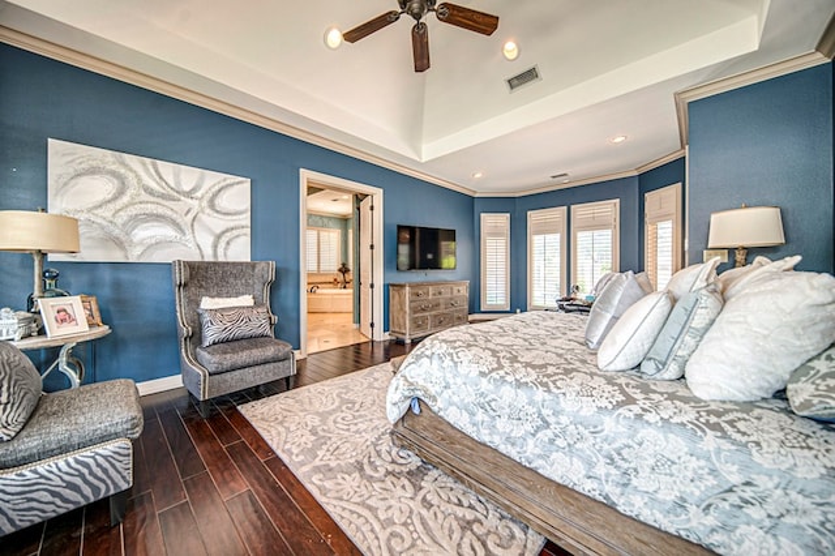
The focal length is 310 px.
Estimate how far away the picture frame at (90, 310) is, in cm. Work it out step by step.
Edge pixels: (87, 294), (97, 326)
Physical size ~ 25.2 cm
Size in the image = sqrt((97 - 87)**2 + (326 - 294)**2) = 34 px
Distance = focal length * physical size / size in the image = 310 * 25.2 / 34 = 229.8 cm
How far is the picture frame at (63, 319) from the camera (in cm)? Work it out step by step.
Edge pixels: (42, 319), (85, 311)
Physical size ~ 29.5 cm
Size in the image = sqrt((85 - 42)**2 + (319 - 311)**2) = 44 px
Distance = focal length * physical size / size in the image = 310 * 29.5 / 44 = 207.8 cm
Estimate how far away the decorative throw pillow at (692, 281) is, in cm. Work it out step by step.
Edge pixels: (665, 289), (720, 263)
Physical size ~ 28.3 cm
Size in the image = sqrt((720 - 665)**2 + (289 - 263)**2) = 61 px
Distance = focal length * physical size / size in the image = 310 * 28.3 / 61 = 143.8 cm
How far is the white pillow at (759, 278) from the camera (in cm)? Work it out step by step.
Edge pixels: (722, 293), (801, 256)
Physical size ~ 37.7 cm
Size in the image = sqrt((801 - 722)**2 + (293 - 256)**2) = 87 px
Distance = focal length * physical size / size in the image = 310 * 37.7 / 87 = 134.3 cm
